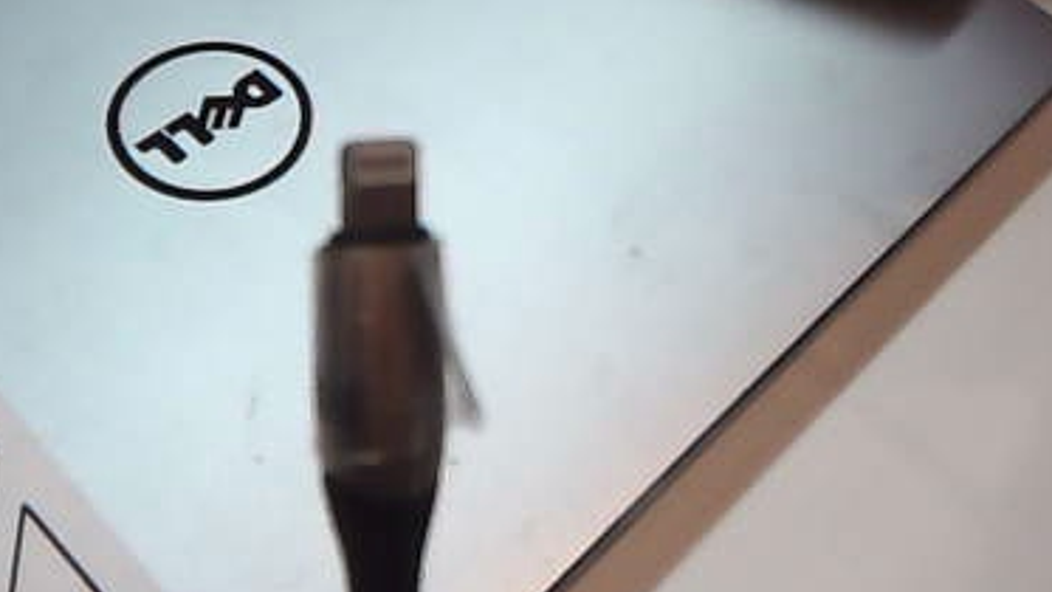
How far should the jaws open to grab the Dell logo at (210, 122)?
39 mm
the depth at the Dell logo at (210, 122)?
257 mm
